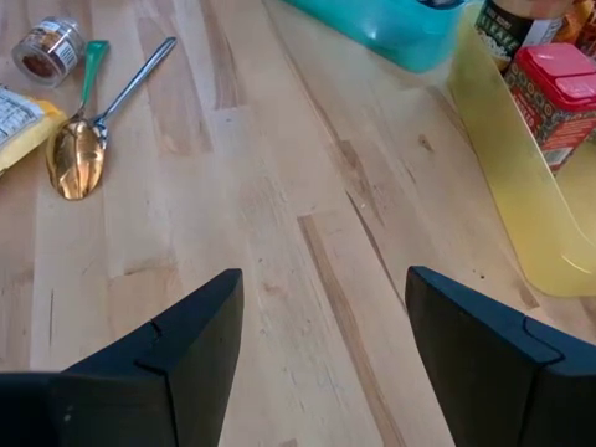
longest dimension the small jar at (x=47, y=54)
0.064 meters.

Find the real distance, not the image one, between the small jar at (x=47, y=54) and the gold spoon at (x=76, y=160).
0.116 meters.

